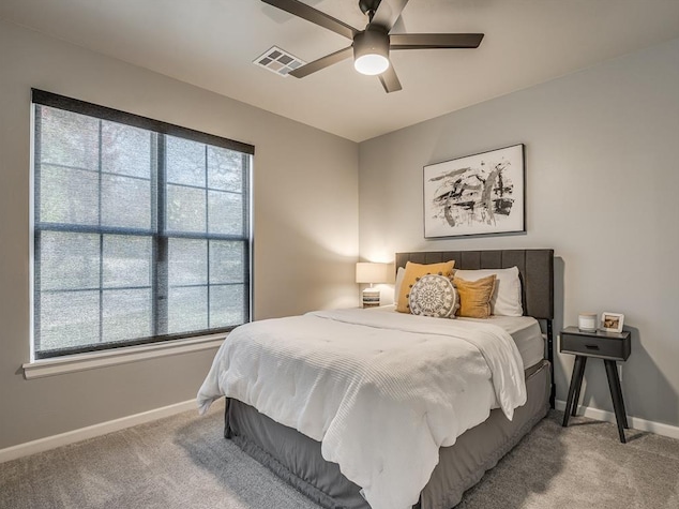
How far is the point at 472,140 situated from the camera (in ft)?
11.9

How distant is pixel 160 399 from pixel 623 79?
435 cm

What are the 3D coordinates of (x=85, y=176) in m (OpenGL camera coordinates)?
(-1.82, 0.56, -2.64)

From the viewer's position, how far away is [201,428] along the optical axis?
272 cm

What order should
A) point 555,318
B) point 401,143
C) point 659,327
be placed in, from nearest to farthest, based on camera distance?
point 659,327, point 555,318, point 401,143

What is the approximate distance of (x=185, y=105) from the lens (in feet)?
10.4

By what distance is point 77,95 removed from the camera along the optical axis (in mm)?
2627

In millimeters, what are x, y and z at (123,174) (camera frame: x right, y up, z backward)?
(-1652, 616, -2825)

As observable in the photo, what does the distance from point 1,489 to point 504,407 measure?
273 cm

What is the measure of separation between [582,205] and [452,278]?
1.16m

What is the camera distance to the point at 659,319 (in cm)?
260

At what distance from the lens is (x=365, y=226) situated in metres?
4.64

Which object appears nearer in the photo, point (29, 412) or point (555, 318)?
point (29, 412)

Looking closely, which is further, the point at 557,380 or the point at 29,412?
the point at 557,380

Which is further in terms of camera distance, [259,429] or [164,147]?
[164,147]

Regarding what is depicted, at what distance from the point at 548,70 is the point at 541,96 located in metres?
0.26

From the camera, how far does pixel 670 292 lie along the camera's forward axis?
101 inches

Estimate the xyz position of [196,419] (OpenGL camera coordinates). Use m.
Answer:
(-1.12, -1.29, -2.89)

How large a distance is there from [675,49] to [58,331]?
4.71 meters

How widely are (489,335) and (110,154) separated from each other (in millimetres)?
2943

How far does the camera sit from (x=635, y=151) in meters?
2.73

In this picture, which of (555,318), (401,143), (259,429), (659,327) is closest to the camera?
(259,429)

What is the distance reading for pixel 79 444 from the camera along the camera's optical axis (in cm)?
250
